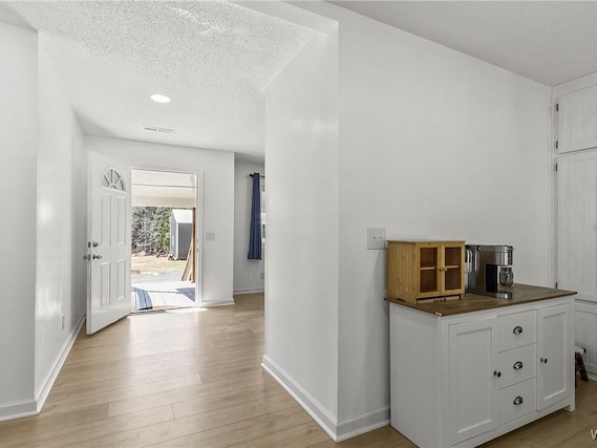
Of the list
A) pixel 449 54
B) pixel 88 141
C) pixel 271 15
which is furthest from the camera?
pixel 88 141

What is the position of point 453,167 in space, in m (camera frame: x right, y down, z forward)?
(1.13, -0.41, 2.43)

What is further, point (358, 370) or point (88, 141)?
point (88, 141)

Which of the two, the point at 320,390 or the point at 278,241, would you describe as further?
the point at 278,241

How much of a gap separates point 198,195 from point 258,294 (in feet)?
7.28

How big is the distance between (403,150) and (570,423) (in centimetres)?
204

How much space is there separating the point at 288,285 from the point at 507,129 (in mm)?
2193

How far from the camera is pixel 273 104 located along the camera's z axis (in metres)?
2.91

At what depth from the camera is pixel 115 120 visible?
4.00 m

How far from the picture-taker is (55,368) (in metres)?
2.79

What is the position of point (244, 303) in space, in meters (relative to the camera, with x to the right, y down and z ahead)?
(-0.88, 1.31, 5.56)

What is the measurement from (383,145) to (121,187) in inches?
147

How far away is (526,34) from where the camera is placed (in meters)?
2.24

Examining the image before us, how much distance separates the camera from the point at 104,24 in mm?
2189

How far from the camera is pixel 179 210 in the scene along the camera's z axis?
9993 mm

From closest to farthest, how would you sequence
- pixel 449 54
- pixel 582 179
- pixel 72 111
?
pixel 449 54 → pixel 582 179 → pixel 72 111

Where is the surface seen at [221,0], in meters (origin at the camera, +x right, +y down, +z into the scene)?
(-0.43, -1.26, 1.90)

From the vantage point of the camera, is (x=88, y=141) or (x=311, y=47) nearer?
(x=311, y=47)

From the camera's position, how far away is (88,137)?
4.61m

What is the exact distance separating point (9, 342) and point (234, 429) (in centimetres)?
154

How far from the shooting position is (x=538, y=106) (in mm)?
2961

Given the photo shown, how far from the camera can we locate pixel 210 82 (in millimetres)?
2989

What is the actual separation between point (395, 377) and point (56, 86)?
343cm
